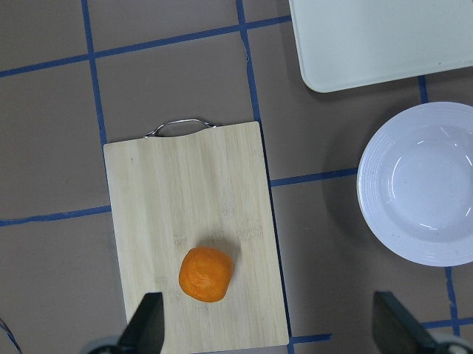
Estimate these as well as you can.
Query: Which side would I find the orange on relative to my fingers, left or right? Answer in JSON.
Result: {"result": "left"}
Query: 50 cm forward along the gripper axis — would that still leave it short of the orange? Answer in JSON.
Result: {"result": false}
